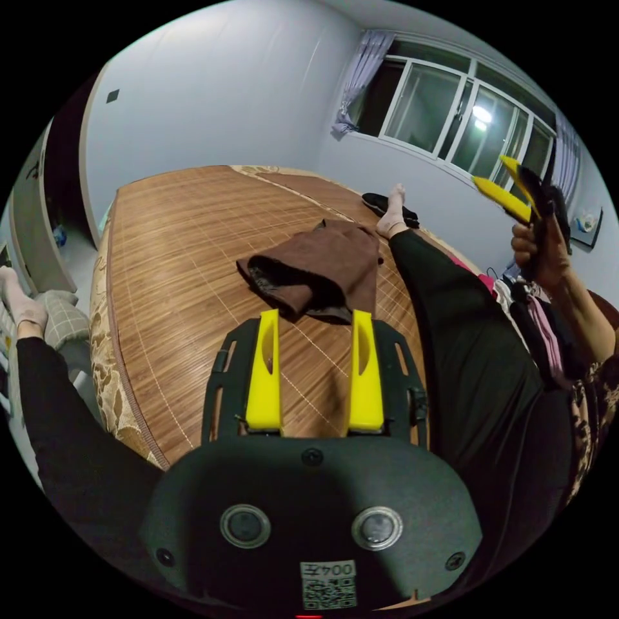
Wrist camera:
Find how much deeper the slatted bamboo mat seen at (193, 245) is than the point at (325, 400) in this image.
Answer: 12.9 cm
Which one is less deep in the scene, the point at (343, 191) or the point at (439, 333)?
Answer: the point at (439, 333)
distance camera the point at (345, 207)
Answer: 83.3 cm
